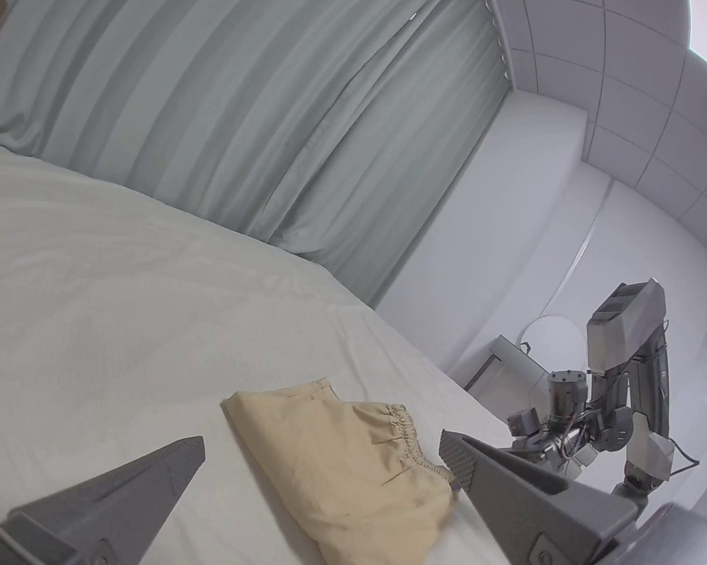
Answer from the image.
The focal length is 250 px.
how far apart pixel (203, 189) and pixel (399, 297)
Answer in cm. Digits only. 172.6
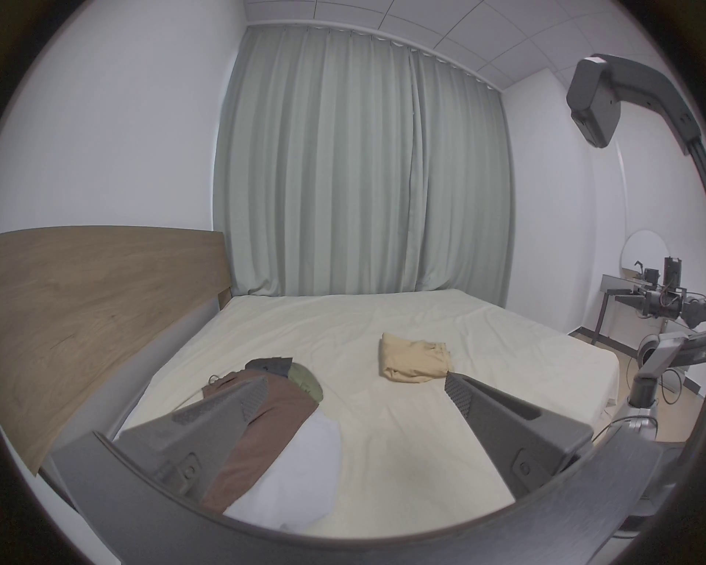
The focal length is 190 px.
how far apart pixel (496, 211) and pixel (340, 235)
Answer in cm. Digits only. 165.7
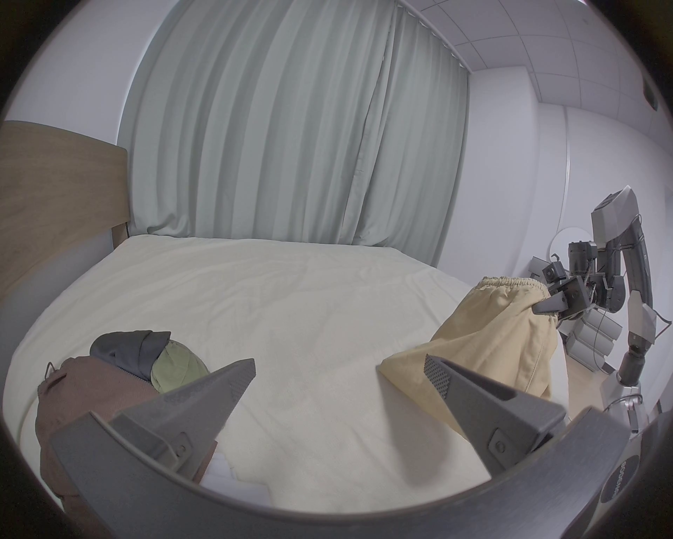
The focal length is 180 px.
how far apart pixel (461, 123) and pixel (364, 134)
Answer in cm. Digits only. 142.6
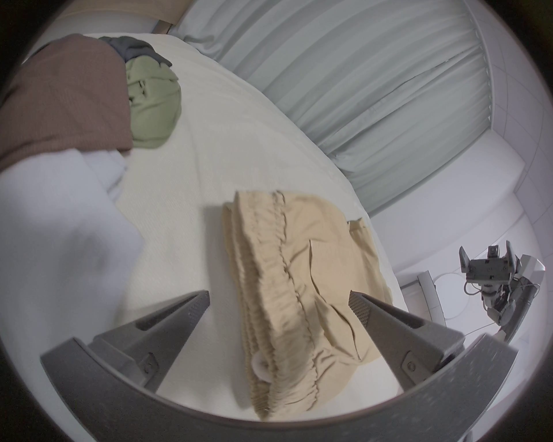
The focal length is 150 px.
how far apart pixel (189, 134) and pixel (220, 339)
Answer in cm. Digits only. 20.3
